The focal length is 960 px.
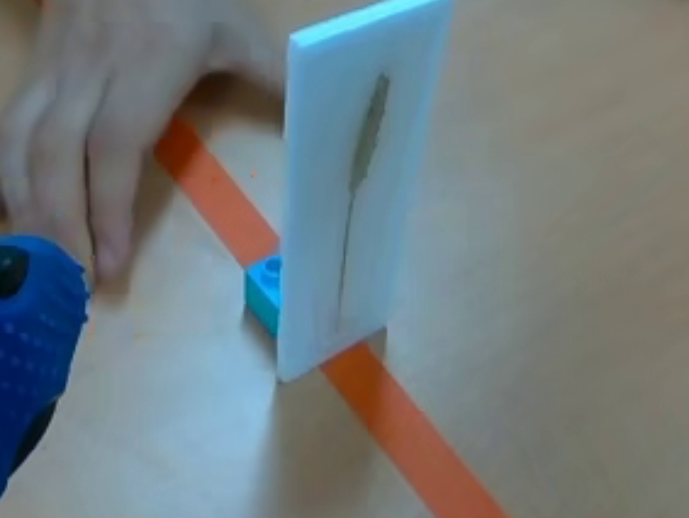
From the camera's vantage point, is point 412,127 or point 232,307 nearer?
point 412,127

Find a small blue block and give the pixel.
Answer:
(264, 293)

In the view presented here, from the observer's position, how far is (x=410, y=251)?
14.39 inches

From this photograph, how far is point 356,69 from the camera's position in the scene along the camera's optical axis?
0.783 ft

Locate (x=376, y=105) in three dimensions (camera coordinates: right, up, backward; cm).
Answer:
(0.8, 4.1, -25.4)

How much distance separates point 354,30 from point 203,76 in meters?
0.194

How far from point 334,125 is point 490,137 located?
17.0 centimetres

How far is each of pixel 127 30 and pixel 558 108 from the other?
0.611 feet

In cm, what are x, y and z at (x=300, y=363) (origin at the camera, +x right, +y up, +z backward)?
(-1.5, -3.5, -32.6)

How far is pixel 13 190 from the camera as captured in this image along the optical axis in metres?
0.346

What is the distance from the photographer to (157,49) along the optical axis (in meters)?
0.359

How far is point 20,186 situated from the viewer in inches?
13.62

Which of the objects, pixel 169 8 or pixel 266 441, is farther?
pixel 169 8

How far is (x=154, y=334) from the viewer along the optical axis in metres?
0.335

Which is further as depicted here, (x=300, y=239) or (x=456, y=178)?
(x=456, y=178)

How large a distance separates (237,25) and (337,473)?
7.42 inches

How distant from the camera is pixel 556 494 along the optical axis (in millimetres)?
313

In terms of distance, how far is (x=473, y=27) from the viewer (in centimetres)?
44.6
